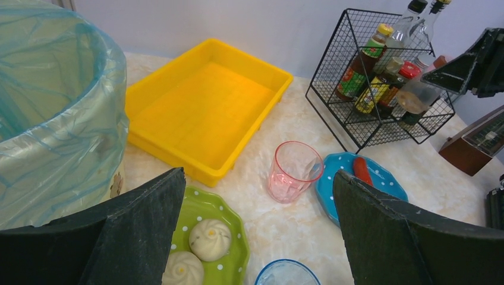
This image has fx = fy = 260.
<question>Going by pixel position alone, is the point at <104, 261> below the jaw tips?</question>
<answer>yes</answer>
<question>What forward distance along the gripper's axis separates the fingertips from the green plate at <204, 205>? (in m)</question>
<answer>0.11</answer>
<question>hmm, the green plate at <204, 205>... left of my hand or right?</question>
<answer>left</answer>
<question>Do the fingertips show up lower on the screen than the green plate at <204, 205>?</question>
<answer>no</answer>
